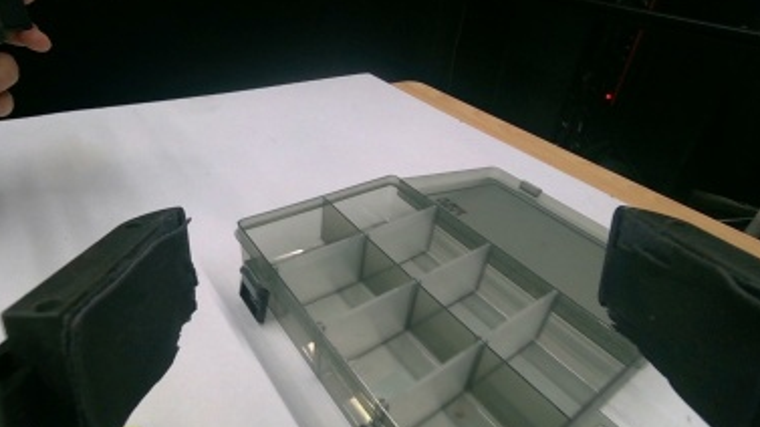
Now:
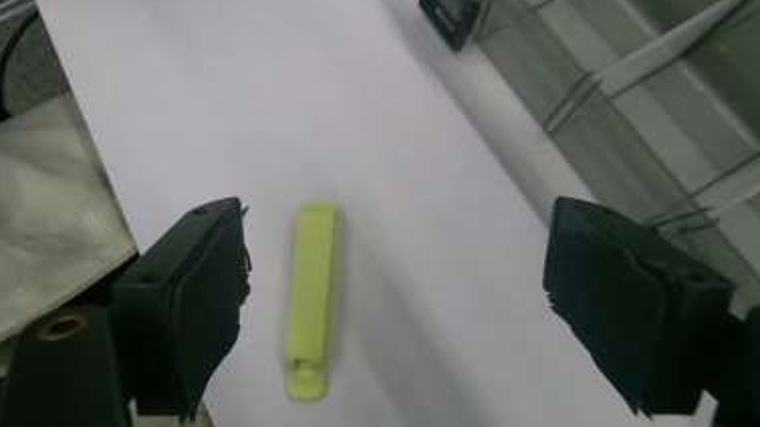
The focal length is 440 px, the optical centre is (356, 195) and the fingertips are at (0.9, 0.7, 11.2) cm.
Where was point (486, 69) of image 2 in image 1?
[281, 336]
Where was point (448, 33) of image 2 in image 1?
[255, 310]
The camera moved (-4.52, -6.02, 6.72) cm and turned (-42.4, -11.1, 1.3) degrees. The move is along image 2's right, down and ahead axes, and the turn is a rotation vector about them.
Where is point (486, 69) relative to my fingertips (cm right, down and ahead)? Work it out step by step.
Match in image 1: (281, 336)
Lens distortion: small
With the camera's turn undone = (281, 336) rotated by (42.4, 11.1, -1.3) degrees = (369, -7)
Disparity in x = 369 − 486 = -117 px
Pixels from centre = 369 − 356 = 13 px
Depth = (focal length × move right − pixels from centre × move ahead) / disparity = (440 × (-4.52) − 13 × 6.72) / (-117) = (-1988.8 − 87.36) / (-117) = -2076.16 / (-117) = 17.7 cm
Right of the camera = (x − centre x) × depth / focal length = (486 − 356) × 17.7 / 440 = 5.2 cm
Down from the camera = (y − centre y) × depth / focal length = (69 − 195) × 17.7 / 440 = -5.1 cm
From the fingertips = (right, down, depth) − fingertips = (5.2, -5.1, 17.7) − (0.9, 0.7, 11.2) = (4.3, -5.8, 6.5) cm
Between the fingers? no
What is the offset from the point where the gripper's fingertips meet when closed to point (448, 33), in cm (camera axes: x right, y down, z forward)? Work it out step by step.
Match in image 1: (255, 310)
Lens distortion: small
With the camera's turn undone = (255, 310) rotated by (42.4, 11.1, -1.3) degrees = (340, -35)
Disparity in x = 340 − 448 = -108 px
Pixels from centre = 340 − 356 = -16 px
Depth = (focal length × move right − pixels from centre × move ahead) / disparity = (440 × (-4.52) − (-16) × 6.72) / (-108) = (-1988.8 − (-107.52)) / (-108) = -1881.28 / (-108) = 17.4 cm
Right of the camera = (x − centre x) × depth / focal length = (448 − 356) × 17.4 / 440 = 3.6 cm
Down from the camera = (y − centre y) × depth / focal length = (33 − 195) × 17.4 / 440 = -6.4 cm
From the fingertips = (right, down, depth) − fingertips = (3.6, -6.4, 17.4) − (0.9, 0.7, 11.2) = (2.7, -7.1, 6.2) cm
Between the fingers? no
